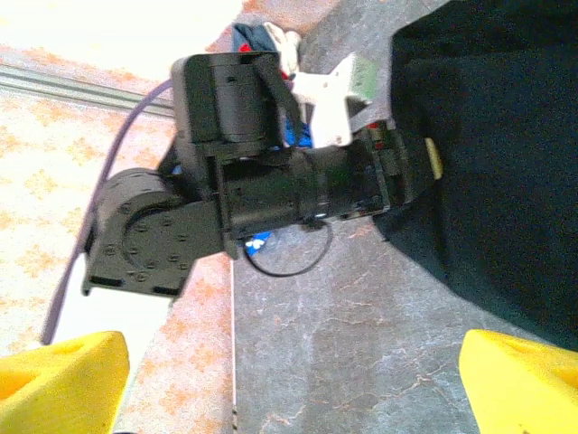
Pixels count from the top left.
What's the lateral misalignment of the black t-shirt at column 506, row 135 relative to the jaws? right: 6.0 in
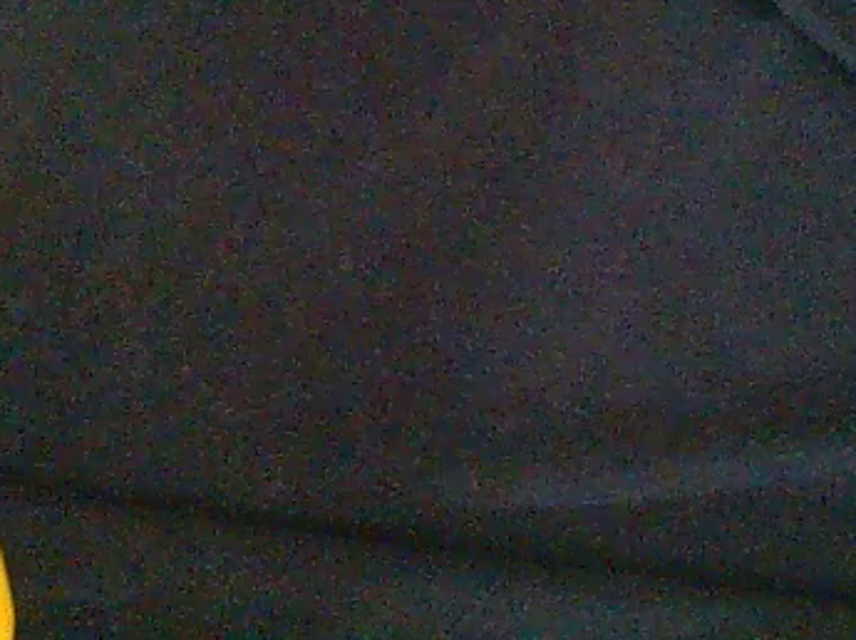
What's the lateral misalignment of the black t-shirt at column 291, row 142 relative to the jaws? left: 1.5 in
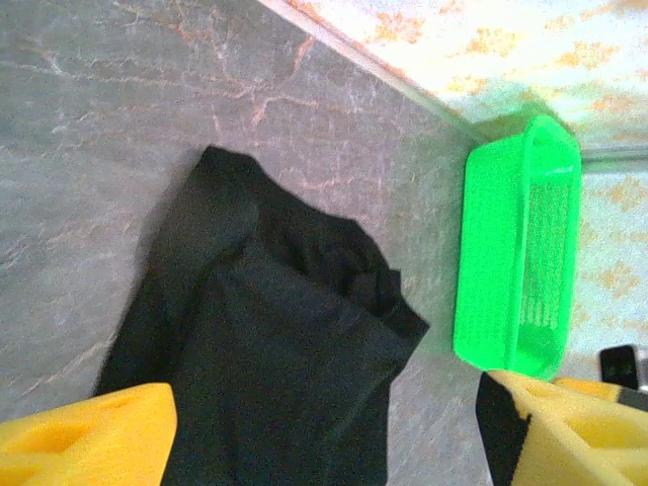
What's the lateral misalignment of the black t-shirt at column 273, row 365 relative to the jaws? left: 1.5 in
